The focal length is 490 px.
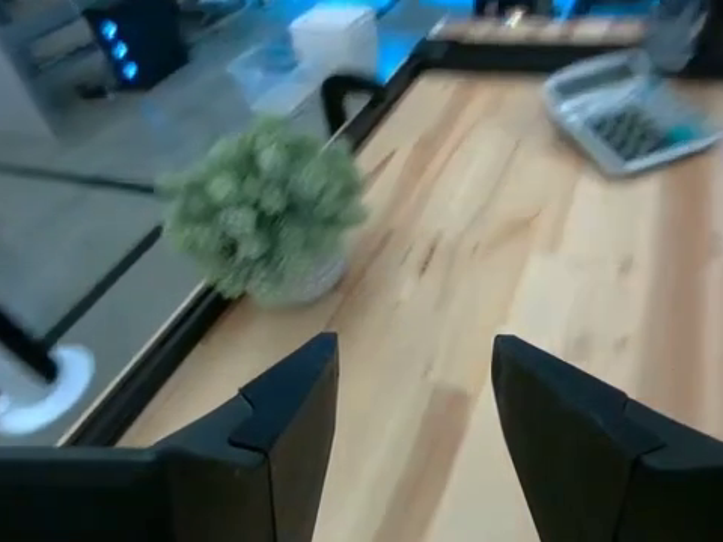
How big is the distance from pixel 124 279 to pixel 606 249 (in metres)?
1.982

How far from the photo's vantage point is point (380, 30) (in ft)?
10.749

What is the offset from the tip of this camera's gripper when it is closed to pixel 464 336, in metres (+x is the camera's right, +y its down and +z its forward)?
(0.064, 0.029, 0.256)

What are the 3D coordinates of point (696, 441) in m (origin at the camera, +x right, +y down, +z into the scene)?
(0.042, 0.021, 0.059)

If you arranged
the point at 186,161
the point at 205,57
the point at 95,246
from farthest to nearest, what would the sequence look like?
the point at 205,57 → the point at 186,161 → the point at 95,246

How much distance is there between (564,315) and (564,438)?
0.313 metres

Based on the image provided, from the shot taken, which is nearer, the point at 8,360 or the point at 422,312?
the point at 422,312

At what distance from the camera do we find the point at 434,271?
0.419 m

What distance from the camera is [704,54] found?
21.44 inches

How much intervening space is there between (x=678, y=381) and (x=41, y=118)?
3.765 m

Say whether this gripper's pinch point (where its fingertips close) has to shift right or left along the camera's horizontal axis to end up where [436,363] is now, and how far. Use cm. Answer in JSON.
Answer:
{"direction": "right", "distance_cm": 4.1}

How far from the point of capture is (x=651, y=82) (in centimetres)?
52.1

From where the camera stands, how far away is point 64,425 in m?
1.483

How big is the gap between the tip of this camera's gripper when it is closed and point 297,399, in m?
0.042

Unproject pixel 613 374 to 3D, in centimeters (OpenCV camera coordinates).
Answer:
(16.9, 6.9, 32.0)

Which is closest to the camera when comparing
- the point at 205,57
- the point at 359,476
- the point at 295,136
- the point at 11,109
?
the point at 359,476

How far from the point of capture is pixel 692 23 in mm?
553

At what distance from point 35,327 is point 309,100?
5.555 ft

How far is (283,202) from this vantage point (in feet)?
1.103

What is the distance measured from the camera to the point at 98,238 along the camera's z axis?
225.6cm

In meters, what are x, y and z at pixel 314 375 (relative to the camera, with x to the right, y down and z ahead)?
(-0.008, 0.018, 0.083)

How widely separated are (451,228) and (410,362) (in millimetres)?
152

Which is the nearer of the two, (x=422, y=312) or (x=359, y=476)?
(x=359, y=476)

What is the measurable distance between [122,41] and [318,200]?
11.465 ft

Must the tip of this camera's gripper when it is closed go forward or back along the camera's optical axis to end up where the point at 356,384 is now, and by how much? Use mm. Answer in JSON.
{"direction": "forward", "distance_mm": 244}

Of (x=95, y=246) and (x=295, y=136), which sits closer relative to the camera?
(x=295, y=136)

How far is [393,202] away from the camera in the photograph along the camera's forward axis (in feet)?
1.637
